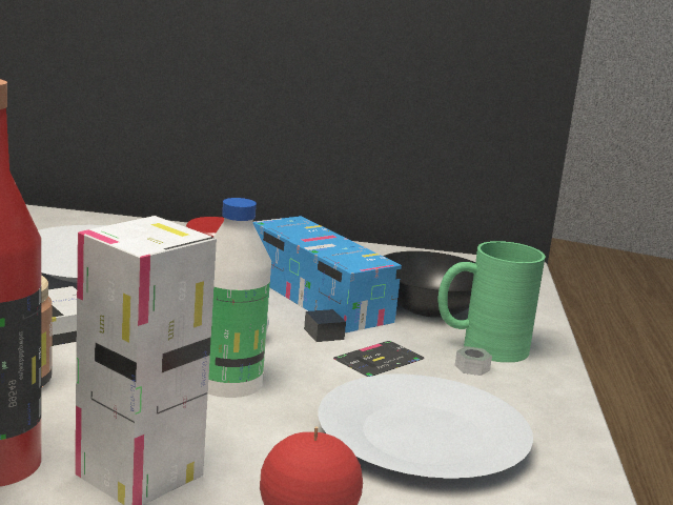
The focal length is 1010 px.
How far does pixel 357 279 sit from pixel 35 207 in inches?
22.88

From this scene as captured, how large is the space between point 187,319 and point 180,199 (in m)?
0.770

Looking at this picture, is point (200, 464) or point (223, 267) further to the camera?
point (223, 267)

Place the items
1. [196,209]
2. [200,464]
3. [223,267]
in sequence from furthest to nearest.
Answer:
1. [196,209]
2. [223,267]
3. [200,464]

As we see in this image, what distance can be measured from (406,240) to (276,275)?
32.9cm

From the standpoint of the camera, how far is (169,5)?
1.408m

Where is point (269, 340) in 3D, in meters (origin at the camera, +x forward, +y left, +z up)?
(1.075, 0.071, -0.094)

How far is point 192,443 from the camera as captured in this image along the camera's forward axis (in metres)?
0.786

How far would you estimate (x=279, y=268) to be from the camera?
3.946 feet

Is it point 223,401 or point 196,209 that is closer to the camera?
point 223,401

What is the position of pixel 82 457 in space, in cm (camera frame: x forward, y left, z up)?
(78.0, 19.6, -15.8)

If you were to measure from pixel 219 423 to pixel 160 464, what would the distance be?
0.434ft

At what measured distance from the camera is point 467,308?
117.5cm

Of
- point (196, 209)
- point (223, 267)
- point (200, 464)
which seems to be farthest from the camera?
point (196, 209)

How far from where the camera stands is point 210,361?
3.060ft

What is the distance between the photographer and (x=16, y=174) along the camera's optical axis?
150.1 centimetres

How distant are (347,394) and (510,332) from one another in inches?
8.65

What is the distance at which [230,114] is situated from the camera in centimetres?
144.8

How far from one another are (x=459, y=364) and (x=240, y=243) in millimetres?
285

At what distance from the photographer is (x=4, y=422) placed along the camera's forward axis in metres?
0.753

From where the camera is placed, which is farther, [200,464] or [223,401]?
[223,401]

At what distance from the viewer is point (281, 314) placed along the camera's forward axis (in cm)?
114.9

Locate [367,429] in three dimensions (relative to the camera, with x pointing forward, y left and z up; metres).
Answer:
(0.897, -0.028, -0.158)
